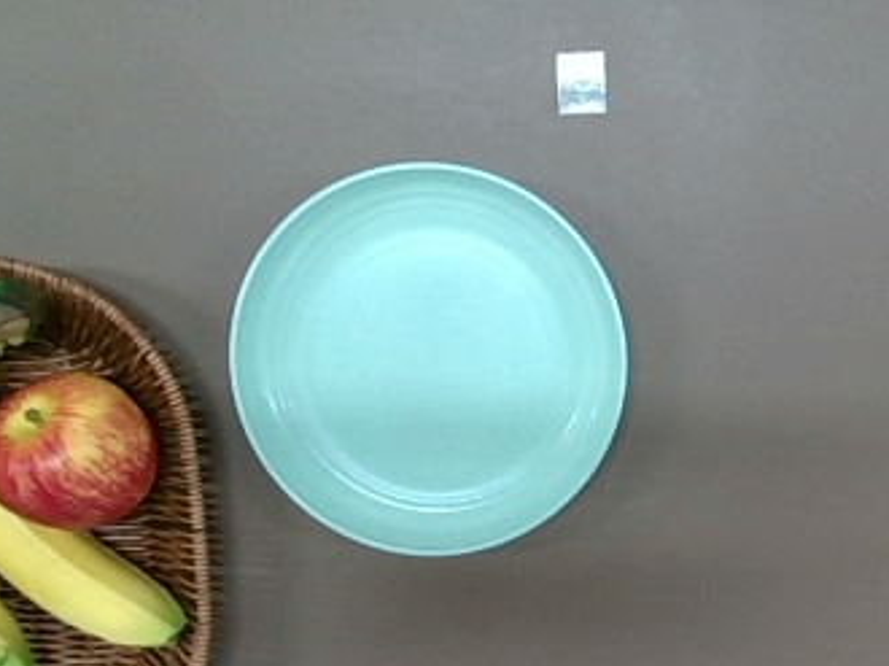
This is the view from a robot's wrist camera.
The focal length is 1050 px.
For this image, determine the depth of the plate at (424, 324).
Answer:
Around 535 mm.
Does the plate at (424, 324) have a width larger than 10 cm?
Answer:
Yes
